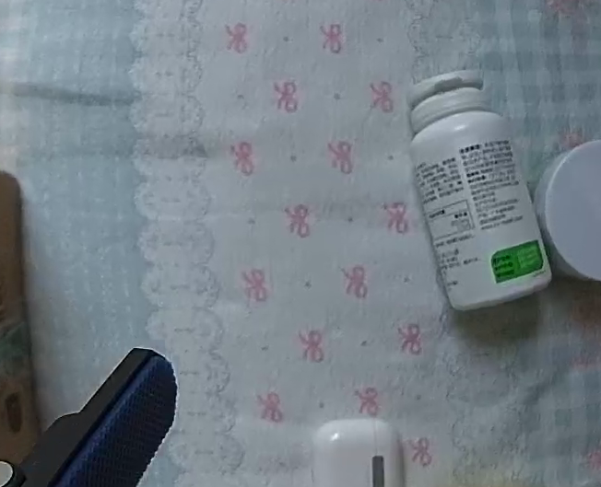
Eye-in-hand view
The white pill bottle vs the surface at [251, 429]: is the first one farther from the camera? no
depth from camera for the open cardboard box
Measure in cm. can't see any open cardboard box
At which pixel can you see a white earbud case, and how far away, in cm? [359, 473], 25.5 cm
